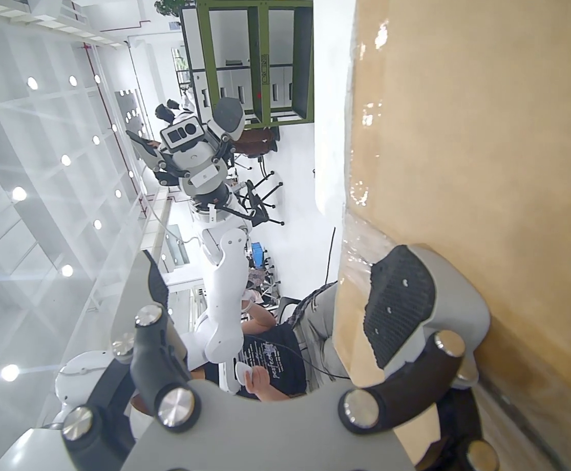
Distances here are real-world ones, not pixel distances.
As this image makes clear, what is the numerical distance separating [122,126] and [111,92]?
72.2cm

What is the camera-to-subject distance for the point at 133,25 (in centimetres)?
463.8

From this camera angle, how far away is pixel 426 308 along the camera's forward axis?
0.070m

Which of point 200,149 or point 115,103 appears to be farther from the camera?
point 115,103

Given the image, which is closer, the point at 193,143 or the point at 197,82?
the point at 193,143

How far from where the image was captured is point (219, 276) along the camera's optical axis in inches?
17.82

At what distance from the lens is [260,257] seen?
4272 millimetres

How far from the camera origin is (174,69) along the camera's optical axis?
5101mm

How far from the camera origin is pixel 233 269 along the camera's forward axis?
457mm

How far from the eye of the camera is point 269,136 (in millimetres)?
2828

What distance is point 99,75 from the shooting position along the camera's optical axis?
199.83 inches

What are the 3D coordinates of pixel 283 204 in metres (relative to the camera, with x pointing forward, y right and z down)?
(3.142, -0.046, -0.398)

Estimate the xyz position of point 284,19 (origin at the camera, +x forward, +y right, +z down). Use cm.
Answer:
(134.2, -0.6, -123.3)

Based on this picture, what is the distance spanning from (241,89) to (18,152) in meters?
4.170

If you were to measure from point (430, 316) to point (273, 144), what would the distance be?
308.1 centimetres

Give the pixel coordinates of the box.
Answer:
[498,158]

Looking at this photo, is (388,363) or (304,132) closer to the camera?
(388,363)

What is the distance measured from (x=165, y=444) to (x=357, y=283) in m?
0.114
